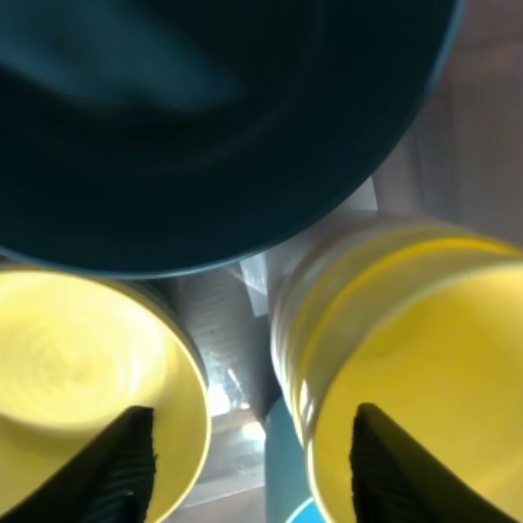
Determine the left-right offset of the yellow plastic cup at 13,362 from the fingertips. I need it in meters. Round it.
Lining my fingers up with the yellow plastic cup at 13,362 takes a sideways move of 0.10 meters left.
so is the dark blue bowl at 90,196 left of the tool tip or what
Yep
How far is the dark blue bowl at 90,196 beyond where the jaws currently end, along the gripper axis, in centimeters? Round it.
Projected onto the approach axis, the distance from the fingertips to the dark blue bowl at 90,196 comes to 8 centimeters.
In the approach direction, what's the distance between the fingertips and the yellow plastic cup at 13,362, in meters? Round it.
The forward distance from the fingertips along the gripper's pointing direction to the yellow plastic cup at 13,362 is 0.10 meters.
